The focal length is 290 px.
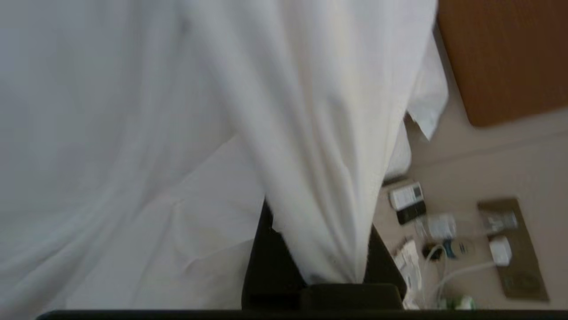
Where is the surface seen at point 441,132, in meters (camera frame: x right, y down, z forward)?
(0.488, -0.094, 0.879)

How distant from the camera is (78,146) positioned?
8.17 inches

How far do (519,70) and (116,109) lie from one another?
0.903 metres

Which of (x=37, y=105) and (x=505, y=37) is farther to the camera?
(x=505, y=37)

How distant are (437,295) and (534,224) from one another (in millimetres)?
329

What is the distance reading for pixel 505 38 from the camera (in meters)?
0.715

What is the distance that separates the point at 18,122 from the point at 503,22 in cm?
95.5

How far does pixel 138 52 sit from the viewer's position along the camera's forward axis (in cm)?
23.8

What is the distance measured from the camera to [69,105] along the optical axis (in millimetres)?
200

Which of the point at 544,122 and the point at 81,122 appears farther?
the point at 544,122

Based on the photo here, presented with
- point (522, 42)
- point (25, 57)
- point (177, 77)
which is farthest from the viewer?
point (522, 42)

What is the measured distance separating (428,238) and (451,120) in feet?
1.198

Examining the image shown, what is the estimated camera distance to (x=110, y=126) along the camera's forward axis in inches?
8.66

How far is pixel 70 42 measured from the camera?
0.673 ft

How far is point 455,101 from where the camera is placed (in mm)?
843

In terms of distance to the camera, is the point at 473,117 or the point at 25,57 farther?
the point at 473,117

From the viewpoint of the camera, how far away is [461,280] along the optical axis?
2.813 ft

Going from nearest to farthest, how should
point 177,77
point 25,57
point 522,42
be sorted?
1. point 25,57
2. point 177,77
3. point 522,42

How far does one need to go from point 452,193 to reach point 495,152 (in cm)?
16.5

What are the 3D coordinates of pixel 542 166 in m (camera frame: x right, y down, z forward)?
(0.670, 0.009, 0.730)

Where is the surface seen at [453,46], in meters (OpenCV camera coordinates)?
(0.479, -0.327, 0.797)

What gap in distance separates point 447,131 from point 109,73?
2.986ft

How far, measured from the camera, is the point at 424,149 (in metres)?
0.916
